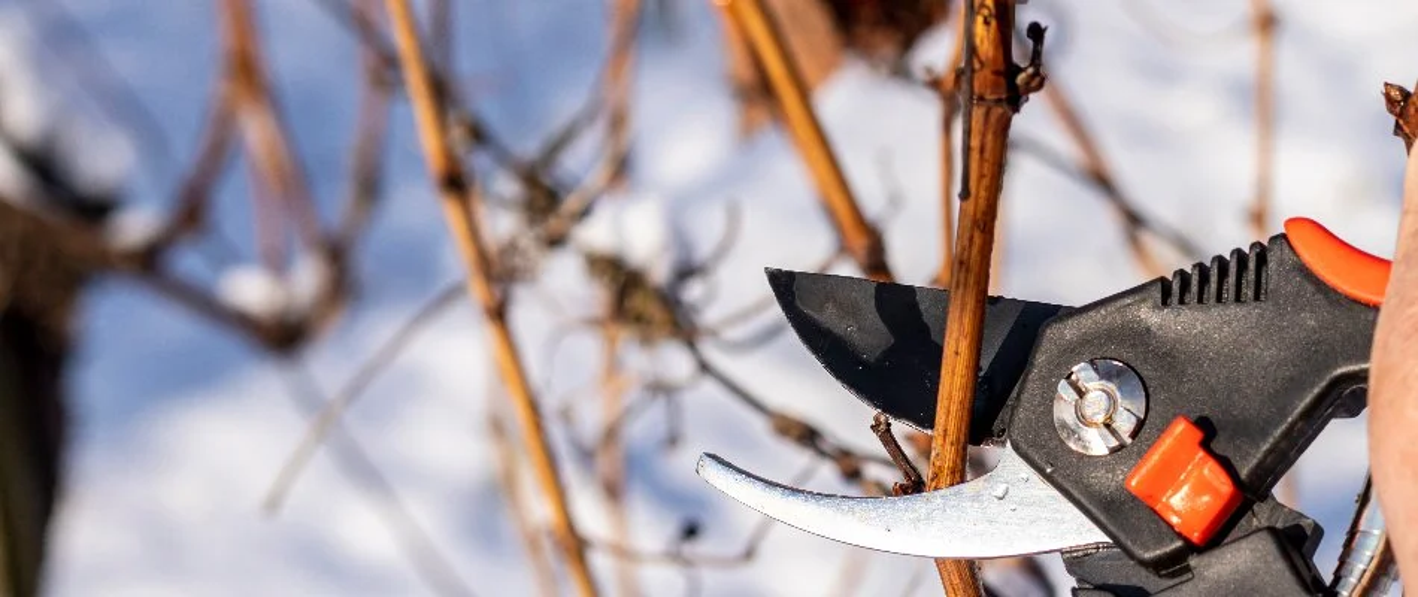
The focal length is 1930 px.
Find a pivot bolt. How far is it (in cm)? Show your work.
Pixel: (1099, 406)
Edge pixels: (1072, 447), (1127, 366)
Size in pixels = sqrt((1127 - 1072)**2 + (447 - 366)**2) = 98 px
True size ~ 1.4 cm
Distance from the camera = focal length * true size / size in pixels = 1930 * 1.4 / 98 = 27.6 cm
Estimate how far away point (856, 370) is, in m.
0.274
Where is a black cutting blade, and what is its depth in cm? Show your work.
Pixel: (906, 344)
Edge pixels: (778, 305), (1023, 370)
Size in pixels = sqrt((1023 - 778)**2 + (370 - 305)**2) = 253 px
True size ~ 3.6 cm
Distance from the camera = focal length * true size / size in pixels = 1930 * 3.6 / 253 = 27.5 cm
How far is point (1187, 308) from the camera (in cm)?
26.9
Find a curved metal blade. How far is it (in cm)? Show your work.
Pixel: (927, 515)
Edge pixels: (700, 473), (1106, 536)
Size in pixels = sqrt((1106 - 700)**2 + (536 - 473)**2) = 411 px
True size ~ 5.6 cm
Distance from the camera = focal length * true size / size in pixels = 1930 * 5.6 / 411 = 26.3 cm
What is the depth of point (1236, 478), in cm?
26.0
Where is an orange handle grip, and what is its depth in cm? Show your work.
Pixel: (1339, 261)
Edge pixels: (1285, 224), (1384, 291)
Size in pixels = sqrt((1384 - 1285)**2 + (291 - 224)**2) = 120 px
True size ~ 1.6 cm
Distance from the camera = focal length * true size / size in pixels = 1930 * 1.6 / 120 = 25.7 cm
